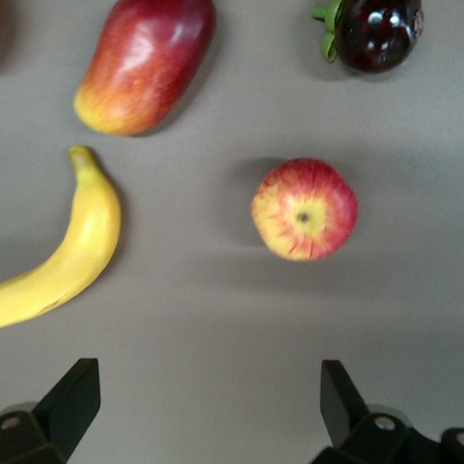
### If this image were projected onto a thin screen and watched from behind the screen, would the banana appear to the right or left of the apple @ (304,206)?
right

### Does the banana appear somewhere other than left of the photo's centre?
no

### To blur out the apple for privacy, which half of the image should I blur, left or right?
right

